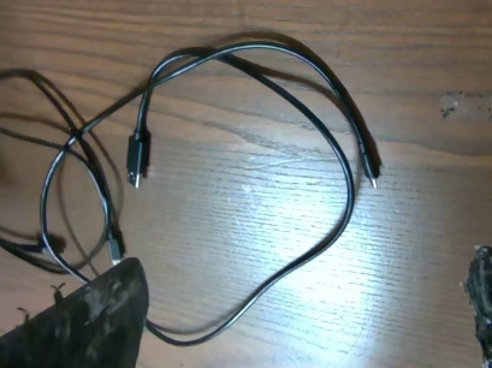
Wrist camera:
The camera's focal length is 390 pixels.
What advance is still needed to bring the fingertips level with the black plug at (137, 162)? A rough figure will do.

around 19 cm

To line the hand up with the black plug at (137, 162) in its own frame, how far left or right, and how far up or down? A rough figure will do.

12 cm left, then 6 cm down

